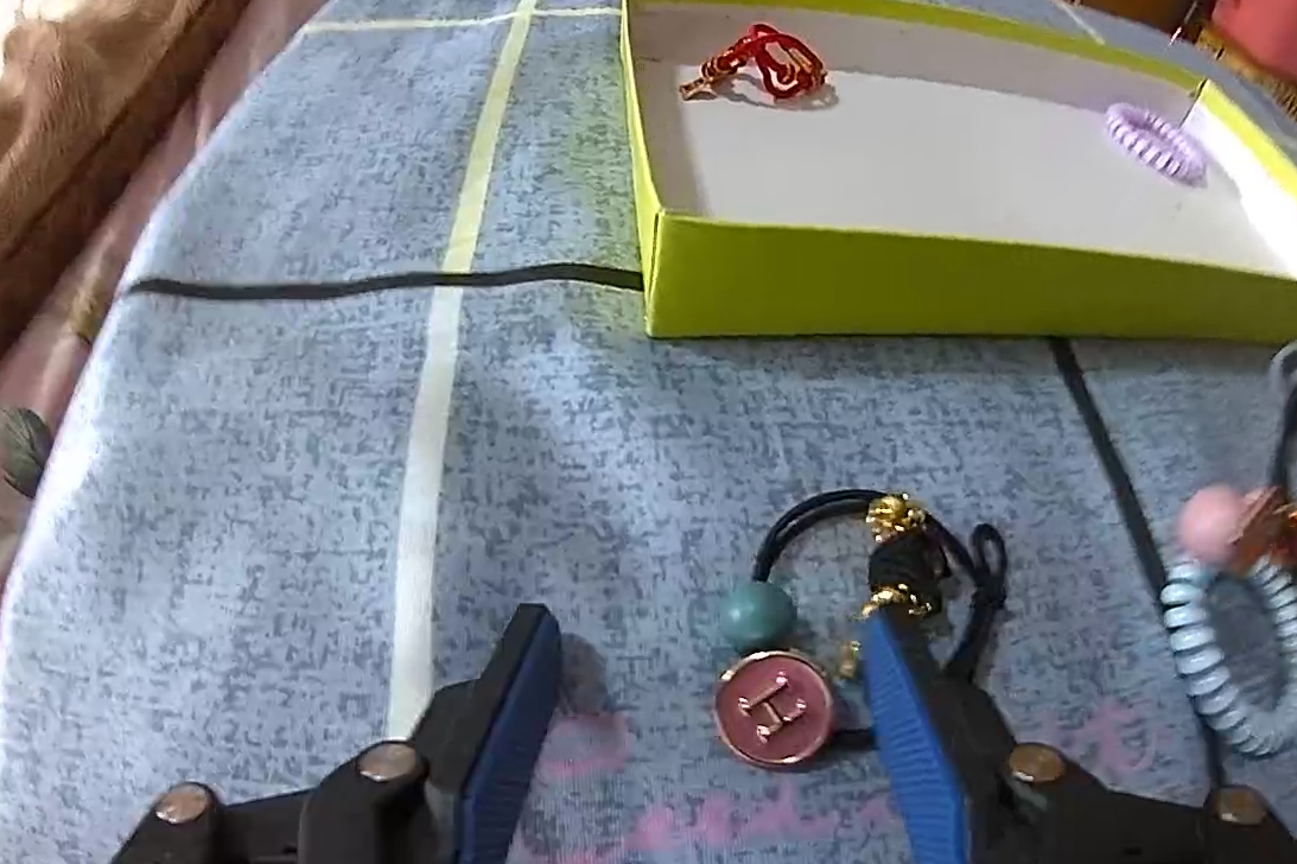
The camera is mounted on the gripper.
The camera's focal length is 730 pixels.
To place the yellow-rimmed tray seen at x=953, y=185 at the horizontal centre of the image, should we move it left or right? left
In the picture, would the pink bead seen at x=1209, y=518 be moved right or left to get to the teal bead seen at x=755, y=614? left
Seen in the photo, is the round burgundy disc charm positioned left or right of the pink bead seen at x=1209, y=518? left
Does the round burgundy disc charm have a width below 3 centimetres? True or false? true
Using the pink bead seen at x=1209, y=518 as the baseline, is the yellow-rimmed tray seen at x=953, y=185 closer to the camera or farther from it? farther
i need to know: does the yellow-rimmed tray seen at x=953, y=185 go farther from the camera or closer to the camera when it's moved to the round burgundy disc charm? closer
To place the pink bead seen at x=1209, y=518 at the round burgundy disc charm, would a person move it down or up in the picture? down
